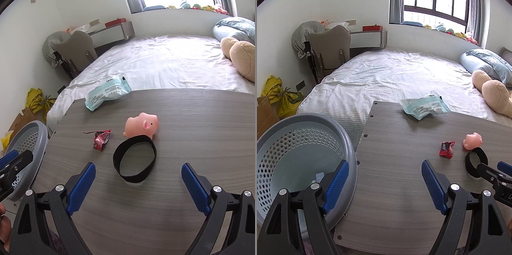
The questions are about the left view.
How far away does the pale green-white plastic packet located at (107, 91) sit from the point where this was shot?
9.4 inches
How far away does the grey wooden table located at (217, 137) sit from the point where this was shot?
5.3 inches
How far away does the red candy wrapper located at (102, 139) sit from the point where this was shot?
7.1 inches
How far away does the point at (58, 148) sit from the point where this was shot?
8.7 inches
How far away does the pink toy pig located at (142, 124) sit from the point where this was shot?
5.9 inches
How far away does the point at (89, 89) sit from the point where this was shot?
21.8 inches
